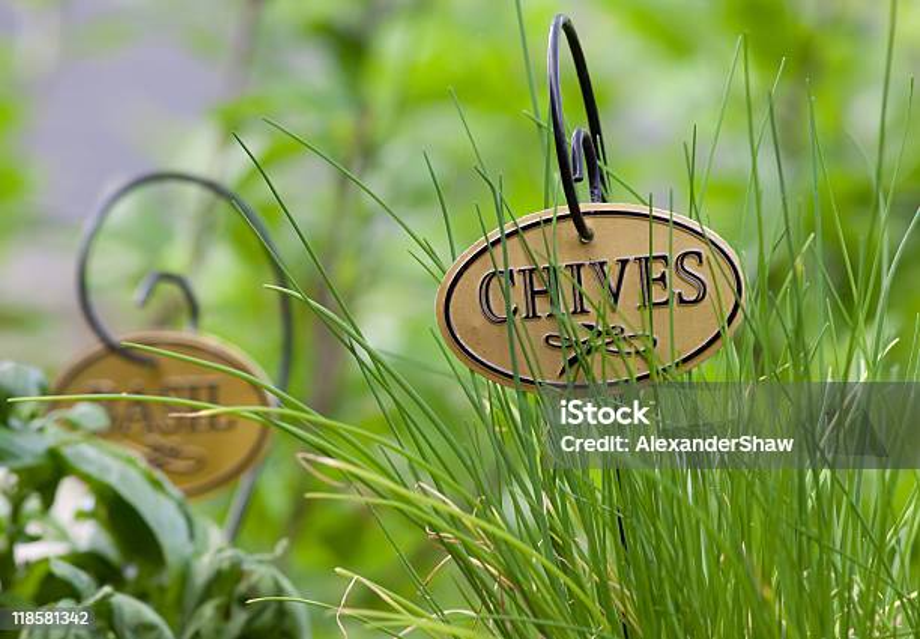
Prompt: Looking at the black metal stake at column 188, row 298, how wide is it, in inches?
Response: Around 2.5 inches

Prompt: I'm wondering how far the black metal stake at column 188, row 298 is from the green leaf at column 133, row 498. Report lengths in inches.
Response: Around 5.3 inches

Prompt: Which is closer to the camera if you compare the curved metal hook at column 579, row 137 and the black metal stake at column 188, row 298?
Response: The curved metal hook

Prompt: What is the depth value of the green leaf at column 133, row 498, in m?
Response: Around 0.504 metres

